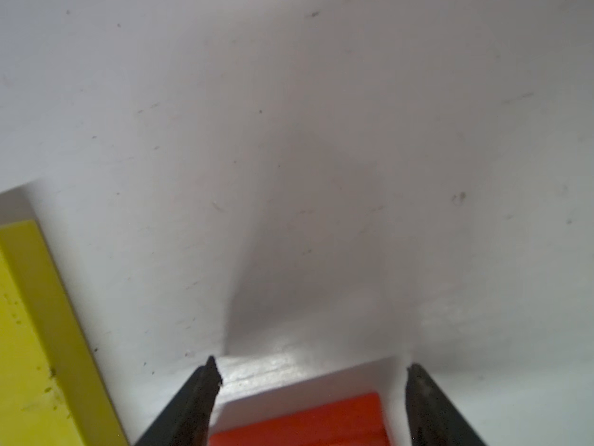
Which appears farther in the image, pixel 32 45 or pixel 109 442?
pixel 109 442

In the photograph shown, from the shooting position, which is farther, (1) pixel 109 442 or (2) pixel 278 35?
(1) pixel 109 442

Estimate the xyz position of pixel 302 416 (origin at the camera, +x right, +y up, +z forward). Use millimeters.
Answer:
(2, -59, 110)

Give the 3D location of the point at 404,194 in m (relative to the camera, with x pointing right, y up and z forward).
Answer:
(0.031, 0.008, 0.091)

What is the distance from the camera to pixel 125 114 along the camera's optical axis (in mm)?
90

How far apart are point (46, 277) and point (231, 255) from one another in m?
0.056

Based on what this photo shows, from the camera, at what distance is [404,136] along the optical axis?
0.287 feet

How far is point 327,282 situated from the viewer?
3.93 inches

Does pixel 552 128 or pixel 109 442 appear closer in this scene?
pixel 552 128

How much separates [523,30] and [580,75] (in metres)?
0.019

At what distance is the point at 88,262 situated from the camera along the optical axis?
0.334 ft

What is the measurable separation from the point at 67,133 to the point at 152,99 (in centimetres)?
2.7

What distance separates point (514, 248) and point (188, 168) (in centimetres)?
9.7

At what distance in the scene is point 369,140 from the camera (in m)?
0.089

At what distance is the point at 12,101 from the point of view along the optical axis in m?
0.091

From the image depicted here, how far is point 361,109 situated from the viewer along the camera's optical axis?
8.7 centimetres

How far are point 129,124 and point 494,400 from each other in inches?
5.36

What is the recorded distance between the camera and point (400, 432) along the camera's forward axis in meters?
0.110

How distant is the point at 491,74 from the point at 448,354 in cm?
7.8

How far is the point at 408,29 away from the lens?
81 mm

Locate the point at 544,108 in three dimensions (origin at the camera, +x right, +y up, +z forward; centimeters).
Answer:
(6.6, 2.9, 8.3)
